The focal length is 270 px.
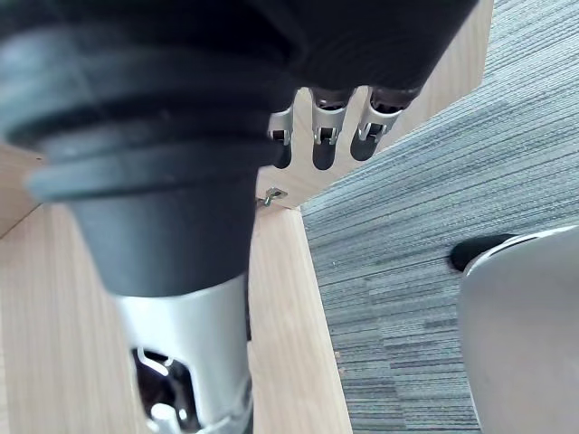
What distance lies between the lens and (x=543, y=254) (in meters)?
0.163

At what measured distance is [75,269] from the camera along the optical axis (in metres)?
0.360

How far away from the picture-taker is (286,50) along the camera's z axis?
0.062 metres

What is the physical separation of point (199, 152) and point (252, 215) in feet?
0.077

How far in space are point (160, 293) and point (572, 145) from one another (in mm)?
668

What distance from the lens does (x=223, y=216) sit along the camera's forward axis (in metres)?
0.061

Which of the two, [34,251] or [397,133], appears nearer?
[34,251]

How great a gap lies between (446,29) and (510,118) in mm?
591

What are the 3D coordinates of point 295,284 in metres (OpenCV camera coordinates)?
(0.030, 0.130, 0.634)

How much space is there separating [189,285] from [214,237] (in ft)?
0.045

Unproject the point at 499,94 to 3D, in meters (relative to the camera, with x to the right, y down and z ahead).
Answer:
(0.412, -0.255, 0.508)

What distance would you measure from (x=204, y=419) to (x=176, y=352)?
0.020 metres

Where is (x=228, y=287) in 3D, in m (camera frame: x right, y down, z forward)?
(-0.013, 0.014, 0.067)

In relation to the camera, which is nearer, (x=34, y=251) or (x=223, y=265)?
(x=223, y=265)

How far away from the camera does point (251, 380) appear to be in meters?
0.081

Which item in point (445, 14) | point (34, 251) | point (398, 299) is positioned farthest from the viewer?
point (398, 299)

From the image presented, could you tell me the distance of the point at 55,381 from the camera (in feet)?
1.199

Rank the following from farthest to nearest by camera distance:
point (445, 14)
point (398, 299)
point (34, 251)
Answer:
point (398, 299) > point (34, 251) > point (445, 14)

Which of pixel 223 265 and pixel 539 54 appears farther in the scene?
pixel 539 54

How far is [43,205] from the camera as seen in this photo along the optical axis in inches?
16.15

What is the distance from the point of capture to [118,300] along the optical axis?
0.065 metres

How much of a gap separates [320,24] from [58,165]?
63 mm

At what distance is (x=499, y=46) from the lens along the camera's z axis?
0.513m
